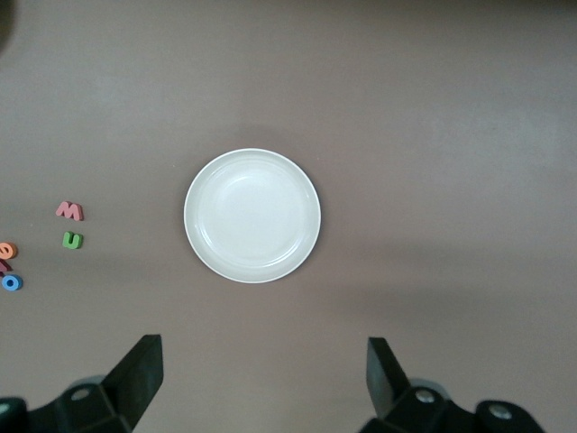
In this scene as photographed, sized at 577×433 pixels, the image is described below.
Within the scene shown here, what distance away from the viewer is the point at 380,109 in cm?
51.2

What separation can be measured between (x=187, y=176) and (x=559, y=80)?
1.862ft

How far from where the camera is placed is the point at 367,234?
539mm

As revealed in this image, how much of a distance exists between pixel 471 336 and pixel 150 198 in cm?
55.4

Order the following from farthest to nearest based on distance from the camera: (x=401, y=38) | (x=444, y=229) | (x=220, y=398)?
(x=220, y=398) > (x=444, y=229) > (x=401, y=38)

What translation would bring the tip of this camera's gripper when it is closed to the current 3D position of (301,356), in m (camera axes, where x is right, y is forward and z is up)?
(0.028, 0.403, -0.166)

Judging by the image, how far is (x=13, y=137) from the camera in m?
0.514

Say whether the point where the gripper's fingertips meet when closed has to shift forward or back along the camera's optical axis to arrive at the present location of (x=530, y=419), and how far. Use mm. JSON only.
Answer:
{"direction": "back", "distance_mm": 70}

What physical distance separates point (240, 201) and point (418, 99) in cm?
30.3

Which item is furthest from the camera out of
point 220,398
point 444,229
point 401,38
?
point 220,398

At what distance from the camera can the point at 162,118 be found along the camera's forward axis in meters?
0.511

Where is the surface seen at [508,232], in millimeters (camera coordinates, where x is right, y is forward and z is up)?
(338, 539, -22)

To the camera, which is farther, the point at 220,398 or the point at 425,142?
the point at 220,398

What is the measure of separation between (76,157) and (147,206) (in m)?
0.127

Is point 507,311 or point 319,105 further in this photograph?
point 507,311

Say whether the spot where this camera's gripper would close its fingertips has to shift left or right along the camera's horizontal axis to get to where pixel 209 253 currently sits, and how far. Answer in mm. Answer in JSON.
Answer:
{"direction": "left", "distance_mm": 112}

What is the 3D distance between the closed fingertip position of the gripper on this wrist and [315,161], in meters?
0.389

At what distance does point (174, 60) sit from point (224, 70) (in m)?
0.073

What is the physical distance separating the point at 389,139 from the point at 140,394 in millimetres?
476

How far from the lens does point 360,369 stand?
1.870 feet

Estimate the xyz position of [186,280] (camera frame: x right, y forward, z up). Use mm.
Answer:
(-165, 548, -99)

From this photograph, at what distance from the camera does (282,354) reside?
0.567 metres

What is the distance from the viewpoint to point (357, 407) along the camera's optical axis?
1.905 ft

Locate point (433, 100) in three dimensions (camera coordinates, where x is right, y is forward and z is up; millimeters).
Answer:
(210, 510, 173)

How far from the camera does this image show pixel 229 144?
0.517 m

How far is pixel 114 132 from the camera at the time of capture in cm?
51.4
